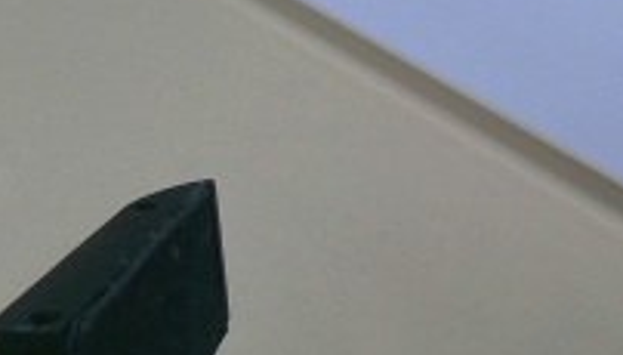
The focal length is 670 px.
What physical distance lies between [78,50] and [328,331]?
13.9 cm

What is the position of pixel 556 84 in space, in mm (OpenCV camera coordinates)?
(105, -40, 275)

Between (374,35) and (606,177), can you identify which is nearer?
(606,177)

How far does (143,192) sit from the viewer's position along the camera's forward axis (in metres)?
0.205

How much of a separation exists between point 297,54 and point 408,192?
0.261ft

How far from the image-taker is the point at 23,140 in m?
0.216

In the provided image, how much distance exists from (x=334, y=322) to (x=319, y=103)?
0.091m

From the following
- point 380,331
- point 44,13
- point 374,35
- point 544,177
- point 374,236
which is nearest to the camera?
point 380,331

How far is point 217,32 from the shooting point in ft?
0.875

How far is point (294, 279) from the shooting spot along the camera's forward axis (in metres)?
0.188

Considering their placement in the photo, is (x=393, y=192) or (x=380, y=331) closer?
(x=380, y=331)

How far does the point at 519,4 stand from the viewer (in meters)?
0.322

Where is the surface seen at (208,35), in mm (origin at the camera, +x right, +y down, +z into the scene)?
(-38, -54, 265)

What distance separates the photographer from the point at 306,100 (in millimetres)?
243

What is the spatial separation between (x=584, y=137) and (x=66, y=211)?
181 millimetres

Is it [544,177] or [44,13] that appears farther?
[44,13]

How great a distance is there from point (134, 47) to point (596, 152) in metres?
0.175

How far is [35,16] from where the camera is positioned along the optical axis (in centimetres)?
26.1

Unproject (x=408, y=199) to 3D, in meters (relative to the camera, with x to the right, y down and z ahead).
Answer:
(0.031, 0.007, 0.213)

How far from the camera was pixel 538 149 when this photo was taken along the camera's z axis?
22.6 cm

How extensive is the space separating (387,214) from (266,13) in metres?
0.112

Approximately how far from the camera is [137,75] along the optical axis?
24.4 cm

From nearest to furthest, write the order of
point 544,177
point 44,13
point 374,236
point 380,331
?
point 380,331 < point 374,236 < point 544,177 < point 44,13
